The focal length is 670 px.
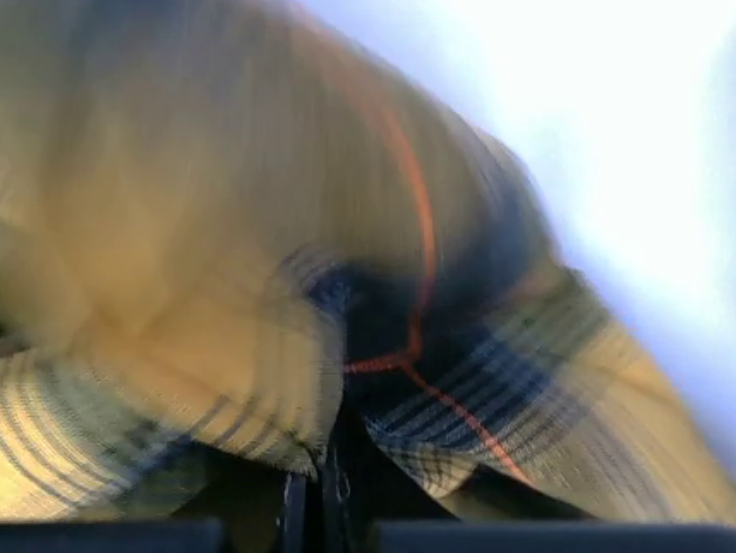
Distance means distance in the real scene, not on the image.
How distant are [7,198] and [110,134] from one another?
1.04 inches

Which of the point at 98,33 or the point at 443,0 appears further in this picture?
the point at 443,0

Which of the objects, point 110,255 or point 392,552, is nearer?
point 392,552

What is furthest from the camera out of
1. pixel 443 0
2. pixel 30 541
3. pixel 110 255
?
pixel 443 0

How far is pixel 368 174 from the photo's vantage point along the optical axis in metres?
0.153

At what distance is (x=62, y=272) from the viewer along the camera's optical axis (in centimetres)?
14.1

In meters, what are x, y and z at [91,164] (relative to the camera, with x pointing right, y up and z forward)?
(-0.059, 0.024, 0.142)

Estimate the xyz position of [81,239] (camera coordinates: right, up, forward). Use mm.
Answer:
(-62, 8, 141)

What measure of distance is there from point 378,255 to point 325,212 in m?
0.015

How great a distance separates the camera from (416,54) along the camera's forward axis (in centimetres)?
20.9

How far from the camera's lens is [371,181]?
153 millimetres

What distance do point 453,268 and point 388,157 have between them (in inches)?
1.17

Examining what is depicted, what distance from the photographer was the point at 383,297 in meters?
0.152

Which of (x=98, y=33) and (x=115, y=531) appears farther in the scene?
(x=98, y=33)

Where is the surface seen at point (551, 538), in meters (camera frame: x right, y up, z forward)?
(0.009, -0.013, 0.033)

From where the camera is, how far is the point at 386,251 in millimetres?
153

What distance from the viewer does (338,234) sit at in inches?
5.94

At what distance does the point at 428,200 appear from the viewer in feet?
0.514

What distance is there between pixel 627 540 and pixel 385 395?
11.6 centimetres

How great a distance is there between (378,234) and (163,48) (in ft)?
0.203

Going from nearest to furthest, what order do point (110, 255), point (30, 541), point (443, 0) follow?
1. point (30, 541)
2. point (110, 255)
3. point (443, 0)

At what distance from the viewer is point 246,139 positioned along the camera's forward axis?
0.147 metres
